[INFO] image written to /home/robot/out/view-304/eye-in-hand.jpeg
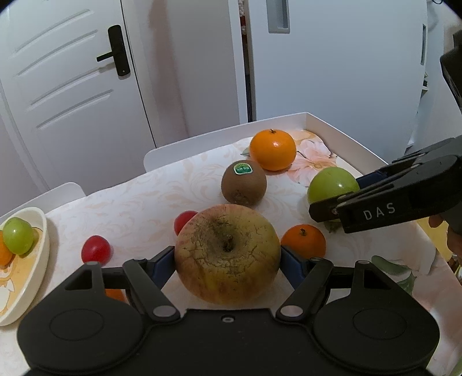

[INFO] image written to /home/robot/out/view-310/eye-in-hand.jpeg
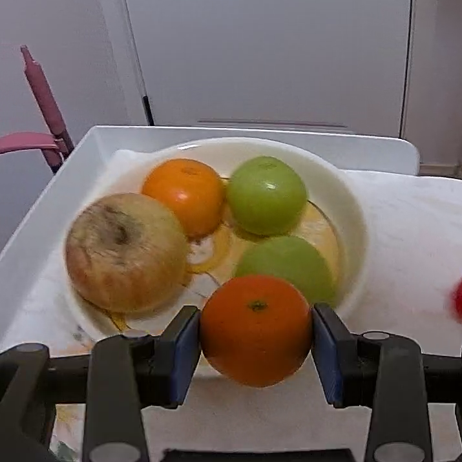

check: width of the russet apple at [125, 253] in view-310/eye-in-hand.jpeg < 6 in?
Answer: yep
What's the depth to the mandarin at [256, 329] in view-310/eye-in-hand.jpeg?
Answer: The mandarin at [256, 329] in view-310/eye-in-hand.jpeg has a depth from the camera of 5.1 in.
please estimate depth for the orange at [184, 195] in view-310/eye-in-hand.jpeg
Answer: Seen from the camera, the orange at [184, 195] in view-310/eye-in-hand.jpeg lies at a depth of 12.2 in.
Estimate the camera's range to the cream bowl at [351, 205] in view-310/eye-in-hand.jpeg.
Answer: Looking through the camera, the cream bowl at [351, 205] in view-310/eye-in-hand.jpeg is about 12.5 in away.
